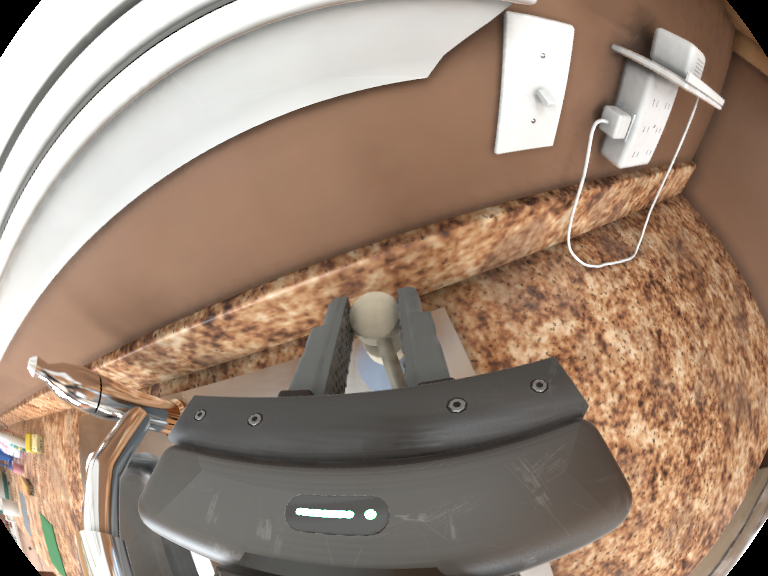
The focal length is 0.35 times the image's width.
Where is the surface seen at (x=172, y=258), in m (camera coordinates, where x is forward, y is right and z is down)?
(0.179, -0.179, -0.025)

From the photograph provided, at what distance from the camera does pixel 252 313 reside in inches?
9.64

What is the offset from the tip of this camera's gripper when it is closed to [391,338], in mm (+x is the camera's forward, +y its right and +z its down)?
(-12, 9, 15)

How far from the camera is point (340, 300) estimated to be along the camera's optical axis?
14.4 centimetres

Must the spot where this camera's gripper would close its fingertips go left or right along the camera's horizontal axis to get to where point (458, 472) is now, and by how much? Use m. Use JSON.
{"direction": "right", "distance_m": 0.018}

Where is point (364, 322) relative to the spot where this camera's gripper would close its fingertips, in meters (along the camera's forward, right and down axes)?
(-0.014, -0.005, 0.007)

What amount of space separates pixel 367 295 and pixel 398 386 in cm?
5.2

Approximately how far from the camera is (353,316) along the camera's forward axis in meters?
0.141

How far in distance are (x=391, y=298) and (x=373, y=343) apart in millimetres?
26

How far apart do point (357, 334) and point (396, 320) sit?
0.84 inches

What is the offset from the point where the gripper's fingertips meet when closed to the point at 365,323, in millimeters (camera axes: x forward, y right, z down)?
(-14, -5, 7)

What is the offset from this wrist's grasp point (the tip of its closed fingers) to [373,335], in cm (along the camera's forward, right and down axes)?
(-1.8, 0.0, 1.3)

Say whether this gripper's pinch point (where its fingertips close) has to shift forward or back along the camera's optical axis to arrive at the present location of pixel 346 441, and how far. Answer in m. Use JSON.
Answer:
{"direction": "back", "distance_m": 0.101}

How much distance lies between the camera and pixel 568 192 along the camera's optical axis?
0.252m

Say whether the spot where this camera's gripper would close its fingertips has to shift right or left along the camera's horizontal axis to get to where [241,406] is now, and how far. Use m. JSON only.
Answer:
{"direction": "left", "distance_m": 0.035}

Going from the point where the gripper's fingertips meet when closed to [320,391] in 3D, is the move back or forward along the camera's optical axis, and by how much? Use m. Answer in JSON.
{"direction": "back", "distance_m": 0.068}

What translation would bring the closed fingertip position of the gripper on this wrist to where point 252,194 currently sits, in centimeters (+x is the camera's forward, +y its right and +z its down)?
(1.5, -8.8, -7.7)

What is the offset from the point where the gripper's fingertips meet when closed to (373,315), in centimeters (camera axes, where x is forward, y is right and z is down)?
(-1.2, -0.1, 0.3)

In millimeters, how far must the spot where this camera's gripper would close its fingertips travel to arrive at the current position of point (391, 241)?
107

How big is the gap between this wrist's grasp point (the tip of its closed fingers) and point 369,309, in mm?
10
